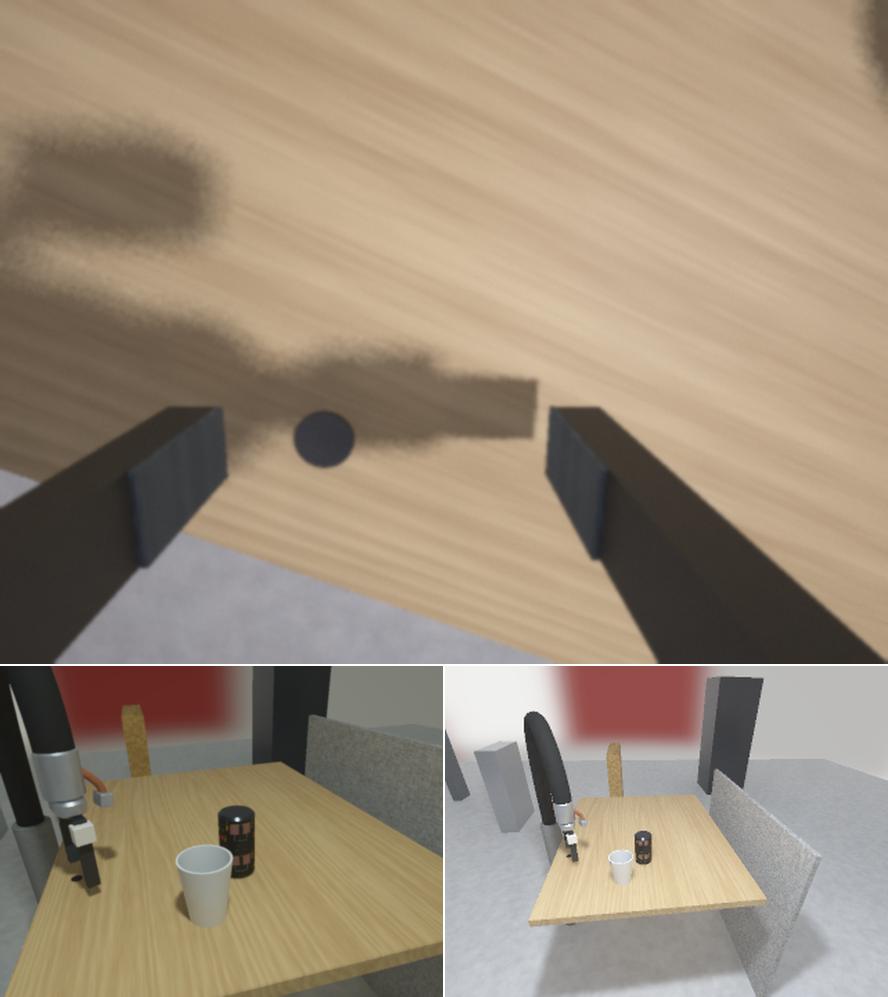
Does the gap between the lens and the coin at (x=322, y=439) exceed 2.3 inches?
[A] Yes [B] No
A

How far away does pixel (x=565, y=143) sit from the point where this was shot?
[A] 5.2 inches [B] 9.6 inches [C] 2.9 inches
A

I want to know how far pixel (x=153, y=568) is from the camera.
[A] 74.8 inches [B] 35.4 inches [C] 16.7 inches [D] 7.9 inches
B

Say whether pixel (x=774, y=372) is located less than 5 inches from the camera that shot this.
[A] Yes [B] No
B

